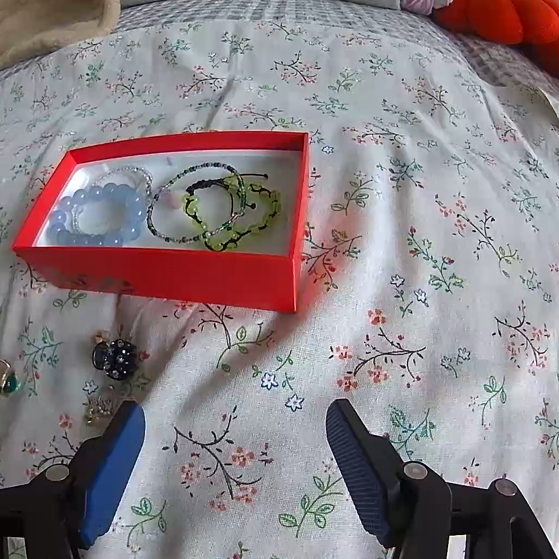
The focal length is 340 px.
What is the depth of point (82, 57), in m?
0.338
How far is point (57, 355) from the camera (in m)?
0.206
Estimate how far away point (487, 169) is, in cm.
22.1
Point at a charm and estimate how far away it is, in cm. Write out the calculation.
Position in the image: (115, 358)
Edges: (114, 340), (114, 379)
Span in pixels = 379 - 340 = 39 px
Physical span ≈ 2.3 cm
Distance = focal length * physical span / span in pixels = 340 * 2.3 / 39 = 20.1 cm
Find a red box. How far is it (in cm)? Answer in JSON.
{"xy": [242, 279], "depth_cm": 16.5}
